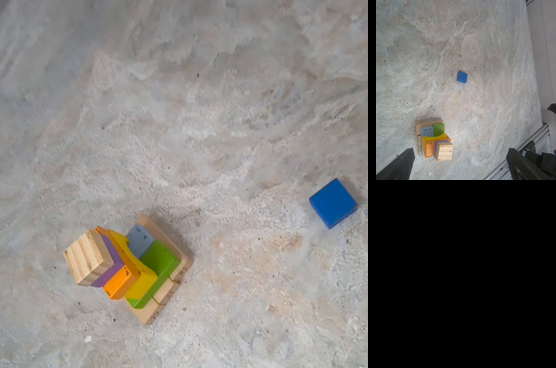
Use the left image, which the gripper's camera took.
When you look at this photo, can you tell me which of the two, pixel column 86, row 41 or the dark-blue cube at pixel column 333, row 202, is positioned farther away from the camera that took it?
Pixel column 86, row 41.
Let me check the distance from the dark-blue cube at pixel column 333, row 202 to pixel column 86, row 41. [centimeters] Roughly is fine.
40 centimeters.
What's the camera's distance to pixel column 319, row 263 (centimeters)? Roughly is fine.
29 centimeters.
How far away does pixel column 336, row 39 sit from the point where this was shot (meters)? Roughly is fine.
0.36 meters.
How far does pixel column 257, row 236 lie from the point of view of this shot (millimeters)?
322 millimeters.
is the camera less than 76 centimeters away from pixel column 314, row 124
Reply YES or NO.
YES.
